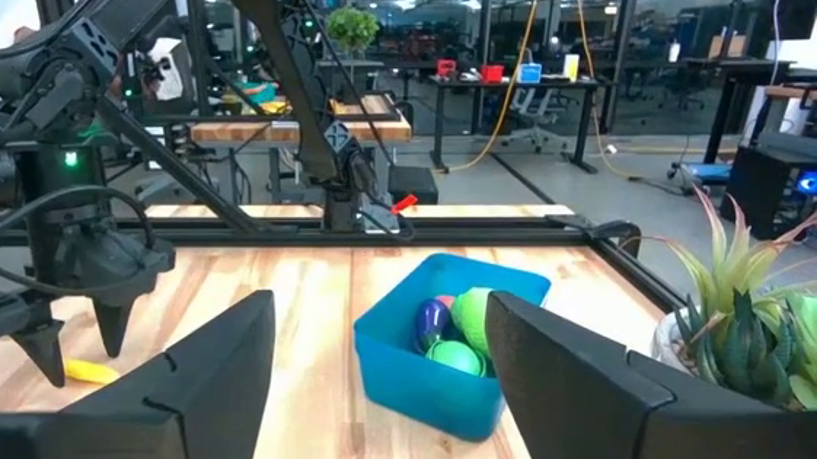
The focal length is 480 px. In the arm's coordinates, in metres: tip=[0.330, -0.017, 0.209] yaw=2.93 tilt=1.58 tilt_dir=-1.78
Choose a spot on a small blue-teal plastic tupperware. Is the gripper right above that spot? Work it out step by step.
Small blue-teal plastic tupperware: pixel (449, 398)
Going straight down, the gripper lands: below the image
Offset right in the image ≈ 0.062 m
Offset up in the image ≈ 0.186 m
Image right, in the arm's axes = (cos(yaw), sin(yaw)) = (cos(2.93), sin(2.93)) = (-0.978, 0.210)
Image up, in the arm's axes = (-sin(yaw), cos(yaw)) = (-0.210, -0.978)
Move = offset right × image right + offset up × image up = 0.062 × (-0.978, 0.210) + 0.186 × (-0.210, -0.978) = (-0.100, -0.169) m
Goal = tip + move = (0.330, -0.017) + (-0.100, -0.169) = (0.230, -0.186) m
Distance to move = √((-0.100)² + (-0.169)²) = 0.196 m
Lined up (within 0.02 m)? 0.196 ≥ 0.02, so no
